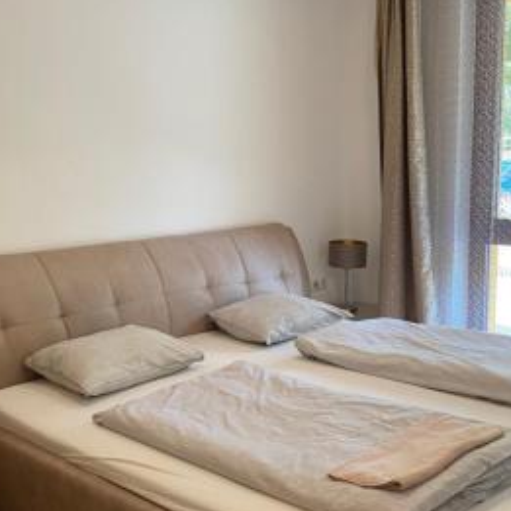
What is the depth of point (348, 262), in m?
4.23
